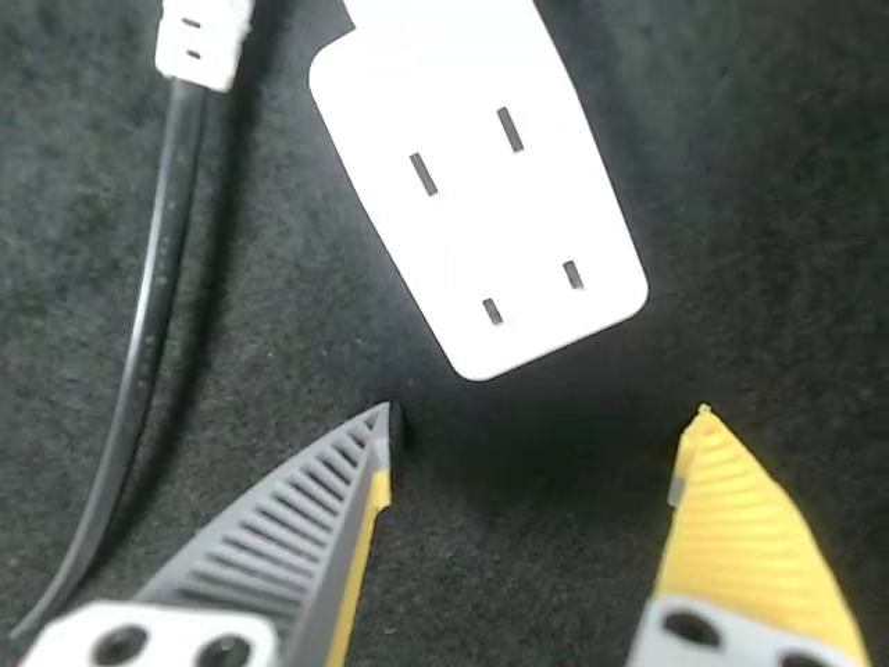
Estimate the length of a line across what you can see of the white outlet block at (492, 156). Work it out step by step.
Physical size: about 3.0 cm
Endpoints: (367, 213), (583, 115)
Size in pixels = sqrt((583 - 367)^2 + (213 - 115)^2) = 237 px
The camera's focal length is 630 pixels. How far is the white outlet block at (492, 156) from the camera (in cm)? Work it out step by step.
Depth = focal length * physical size / size in pixels = 630 * 3.0 / 237 = 8.0 cm
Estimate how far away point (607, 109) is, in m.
0.10
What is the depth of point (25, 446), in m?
0.12
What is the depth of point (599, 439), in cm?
11.8
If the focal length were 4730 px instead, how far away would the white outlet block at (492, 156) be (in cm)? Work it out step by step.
Depth = focal length * physical size / size in pixels = 4730 * 3.0 / 237 = 59.9 cm
